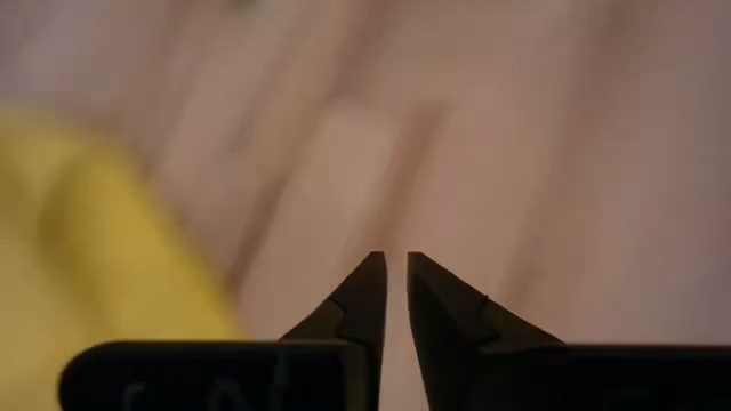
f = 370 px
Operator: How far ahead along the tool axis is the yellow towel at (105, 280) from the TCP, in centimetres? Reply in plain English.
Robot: In the gripper's forward direction, the gap from the tips to the yellow towel measures 5.7 centimetres.
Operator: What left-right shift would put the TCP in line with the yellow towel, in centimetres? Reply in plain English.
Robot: The side-to-side move that centers the gripper on the yellow towel is 13.7 centimetres to the left.
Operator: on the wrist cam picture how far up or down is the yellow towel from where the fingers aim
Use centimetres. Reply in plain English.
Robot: In the tool frame, the up-or-down offset from the tool line to the yellow towel is 3.7 centimetres down.
